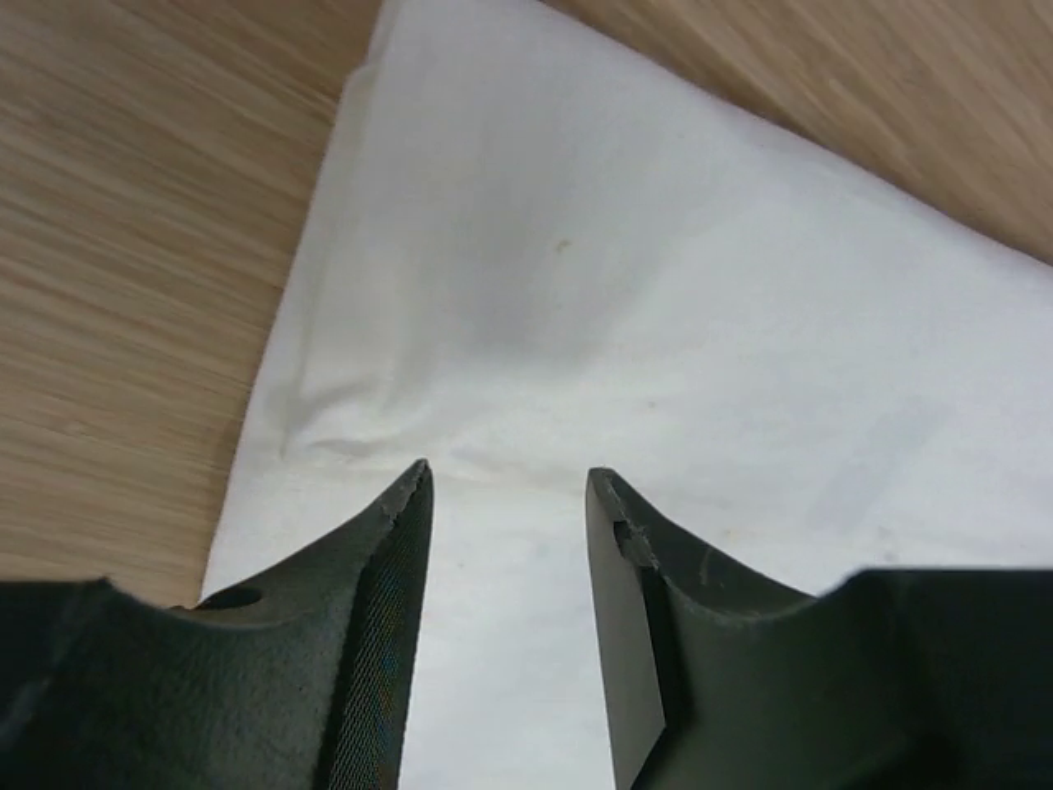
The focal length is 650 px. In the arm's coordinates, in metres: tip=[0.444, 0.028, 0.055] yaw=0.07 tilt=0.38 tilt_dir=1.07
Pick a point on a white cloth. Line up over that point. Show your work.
White cloth: pixel (568, 267)
Spot straight below the gripper: (487, 399)
Error right in the image ≈ 0.021 m
Error up in the image ≈ 0.038 m
Image right, in the arm's axes = (cos(yaw), sin(yaw)) = (cos(0.07), sin(0.07)) = (0.998, 0.070)
Image up, in the arm's axes = (-sin(yaw), cos(yaw)) = (-0.070, 0.998)
Move = error right × image right + error up × image up = 0.021 × (0.998, 0.070) + 0.038 × (-0.070, 0.998) = (0.018, 0.039) m
Target = tip + move = (0.444, 0.028) + (0.018, 0.039) = (0.462, 0.067) m
Distance to move = √(0.018² + 0.039²) = 0.043 m
Lined up already (within 0.02 m)? 0.043 ≥ 0.02, so no
